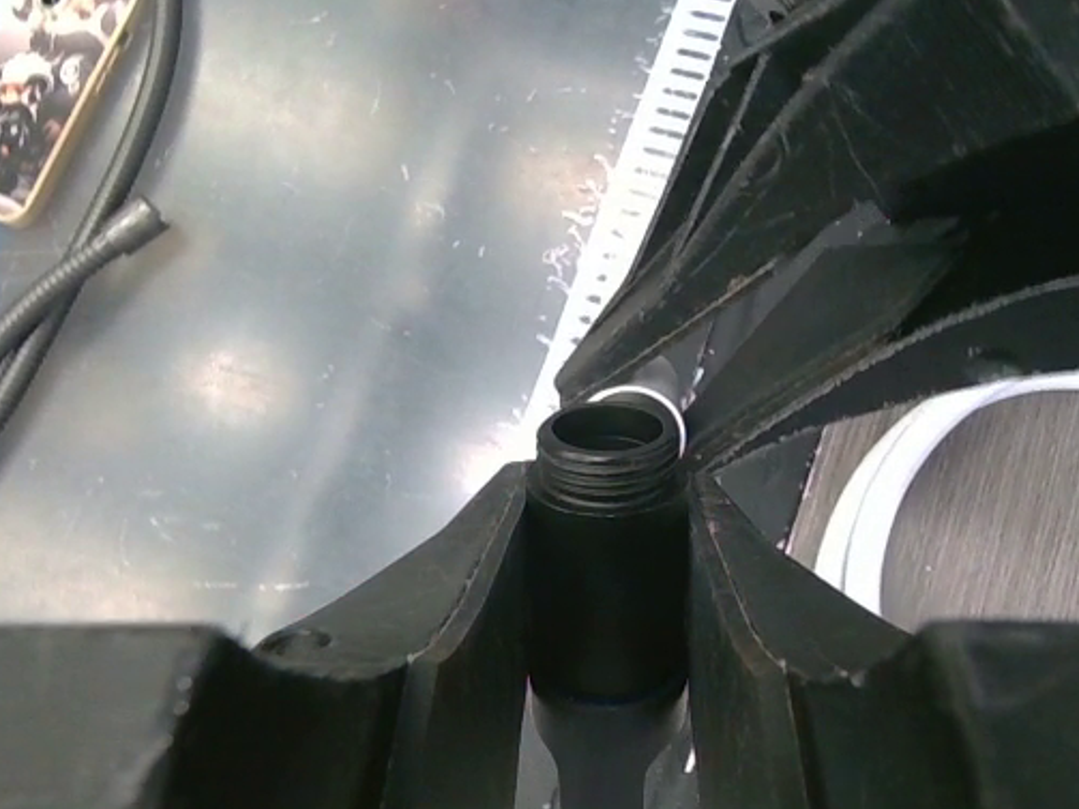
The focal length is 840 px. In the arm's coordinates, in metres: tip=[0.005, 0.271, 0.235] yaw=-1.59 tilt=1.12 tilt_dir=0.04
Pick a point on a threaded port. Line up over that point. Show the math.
Threaded port: at (608, 453)
Spot straight below the gripper: (607, 490)
Offset right in the picture ≈ 0.005 m
Offset up in the picture ≈ 0.000 m
Picture right, in the arm's axes = (cos(yaw), sin(yaw)) = (cos(-1.59), sin(-1.59)) = (-0.019, -1.000)
Picture up, in the arm's axes = (-sin(yaw), cos(yaw)) = (1.000, -0.019)
Move = offset right · picture right + offset up · picture up = 0.005 · (-0.019, -1.000) + 0.000 · (1.000, -0.019) = (0.000, -0.005) m
Target = tip + move = (0.005, 0.271) + (0.000, -0.005) = (0.005, 0.266) m
Distance to move = √(0.000² + (-0.005)²) = 0.005 m
Lined up to begin with (within 0.02 m)? 0.005 < 0.02, so yes
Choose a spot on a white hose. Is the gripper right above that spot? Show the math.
White hose: at (850, 561)
Spot straight below the gripper: (607, 490)
Offset right in the picture ≈ 0.069 m
Offset up in the picture ≈ -0.005 m
Picture right, in the arm's axes = (cos(yaw), sin(yaw)) = (cos(-1.59), sin(-1.59)) = (-0.019, -1.000)
Picture up, in the arm's axes = (-sin(yaw), cos(yaw)) = (1.000, -0.019)
Move = offset right · picture right + offset up · picture up = 0.069 · (-0.019, -1.000) + (-0.005) · (1.000, -0.019) = (-0.006, -0.069) m
Target = tip + move = (0.005, 0.271) + (-0.006, -0.069) = (-0.001, 0.202) m
Distance to move = √((-0.006)² + (-0.069)²) = 0.069 m
Lined up (within 0.02 m)? 0.069 ≥ 0.02, so no
